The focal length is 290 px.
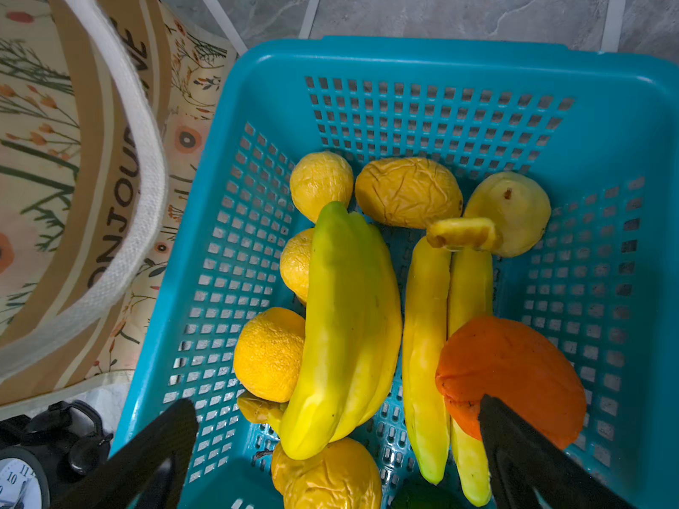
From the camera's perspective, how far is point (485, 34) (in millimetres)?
271

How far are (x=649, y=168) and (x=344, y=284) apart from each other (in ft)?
0.53

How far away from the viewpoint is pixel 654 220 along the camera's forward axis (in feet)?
0.44

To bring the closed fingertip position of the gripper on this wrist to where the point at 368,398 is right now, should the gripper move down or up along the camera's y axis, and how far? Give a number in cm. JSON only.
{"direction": "down", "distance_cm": 4.0}

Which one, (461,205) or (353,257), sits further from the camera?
(461,205)

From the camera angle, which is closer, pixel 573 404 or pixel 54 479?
pixel 573 404

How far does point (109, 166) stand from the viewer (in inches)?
6.33

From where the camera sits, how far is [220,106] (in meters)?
0.19

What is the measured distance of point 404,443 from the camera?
0.765 ft

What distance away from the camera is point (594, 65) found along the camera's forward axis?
0.14 m

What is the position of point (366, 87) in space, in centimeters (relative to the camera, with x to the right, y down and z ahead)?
(1.8, -10.6, 19.3)

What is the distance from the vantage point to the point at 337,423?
170mm

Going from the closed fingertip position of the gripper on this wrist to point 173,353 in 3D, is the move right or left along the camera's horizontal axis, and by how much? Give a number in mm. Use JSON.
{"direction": "left", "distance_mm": 105}

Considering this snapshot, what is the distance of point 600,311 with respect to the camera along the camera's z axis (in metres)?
0.15

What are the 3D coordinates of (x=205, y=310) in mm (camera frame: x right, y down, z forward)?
(-95, 37, 201)

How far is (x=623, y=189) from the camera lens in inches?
6.10

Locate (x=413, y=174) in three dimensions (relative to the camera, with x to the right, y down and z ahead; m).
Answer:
(0.053, -0.053, 0.205)

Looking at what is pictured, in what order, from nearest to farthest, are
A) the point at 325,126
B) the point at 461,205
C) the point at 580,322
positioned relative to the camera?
the point at 580,322 → the point at 461,205 → the point at 325,126

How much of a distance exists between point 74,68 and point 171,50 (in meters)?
0.12

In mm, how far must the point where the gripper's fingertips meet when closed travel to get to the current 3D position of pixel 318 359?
63

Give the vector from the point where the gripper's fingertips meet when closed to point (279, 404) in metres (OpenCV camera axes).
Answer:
(-0.044, 0.060, 0.129)

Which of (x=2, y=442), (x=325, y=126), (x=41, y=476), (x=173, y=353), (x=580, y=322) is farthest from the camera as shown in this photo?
(x=2, y=442)

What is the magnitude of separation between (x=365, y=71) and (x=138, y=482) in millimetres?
205

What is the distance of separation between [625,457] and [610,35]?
304 mm

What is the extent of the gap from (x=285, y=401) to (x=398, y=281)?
12.6 centimetres

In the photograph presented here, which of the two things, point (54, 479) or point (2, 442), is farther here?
point (2, 442)

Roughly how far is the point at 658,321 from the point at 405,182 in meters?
0.14
